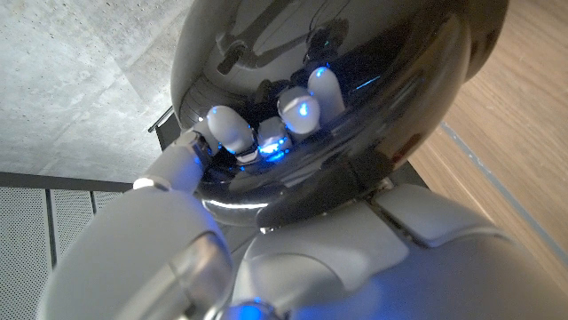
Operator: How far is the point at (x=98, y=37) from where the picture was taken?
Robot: 75.2 cm.
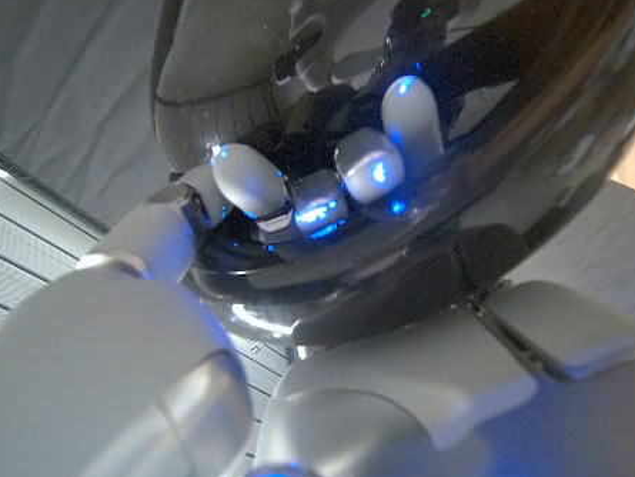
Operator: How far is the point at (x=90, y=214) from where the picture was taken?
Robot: 82.1 cm.
